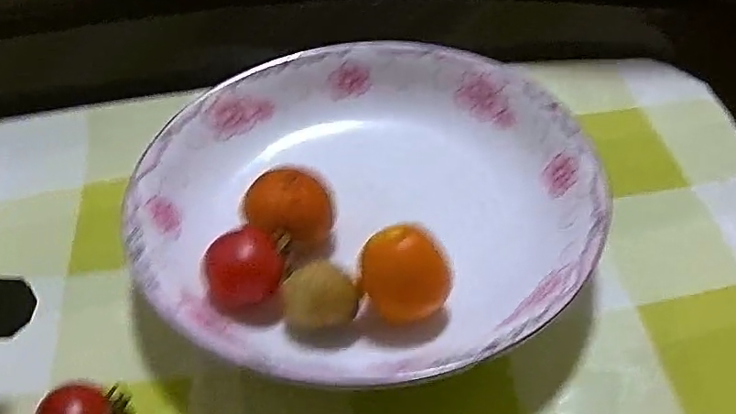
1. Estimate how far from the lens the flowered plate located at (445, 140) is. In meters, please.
0.296 meters
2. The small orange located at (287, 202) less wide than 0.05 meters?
yep
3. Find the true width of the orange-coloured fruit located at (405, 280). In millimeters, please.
30 millimeters
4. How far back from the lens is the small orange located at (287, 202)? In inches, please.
9.8 inches
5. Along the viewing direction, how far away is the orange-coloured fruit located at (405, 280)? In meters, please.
0.222 meters
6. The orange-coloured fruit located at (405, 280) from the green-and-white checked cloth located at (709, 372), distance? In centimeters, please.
12.0 centimeters
